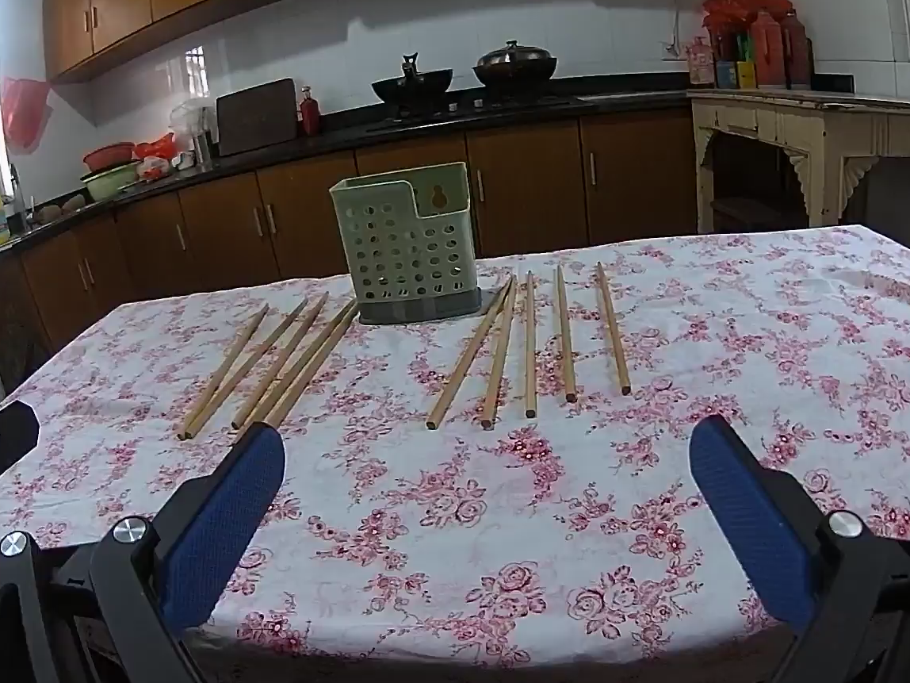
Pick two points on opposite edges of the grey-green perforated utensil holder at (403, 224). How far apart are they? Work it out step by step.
True size ≈ 12.6 cm
Edge pixels: (345, 255), (472, 236)
Size in pixels = √((472 − 345)² + (255 − 236)²) = 128 px
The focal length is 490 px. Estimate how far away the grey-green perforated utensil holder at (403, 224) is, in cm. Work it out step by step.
Distance from the camera = focal length × true size ÷ size in pixels = 490 × 12.6 ÷ 128 = 48.2 cm
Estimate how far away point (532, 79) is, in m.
1.690
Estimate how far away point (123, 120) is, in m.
1.986
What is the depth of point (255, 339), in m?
0.487
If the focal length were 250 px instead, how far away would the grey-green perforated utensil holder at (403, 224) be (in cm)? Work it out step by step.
Distance from the camera = focal length × true size ÷ size in pixels = 250 × 12.6 ÷ 128 = 24.6 cm
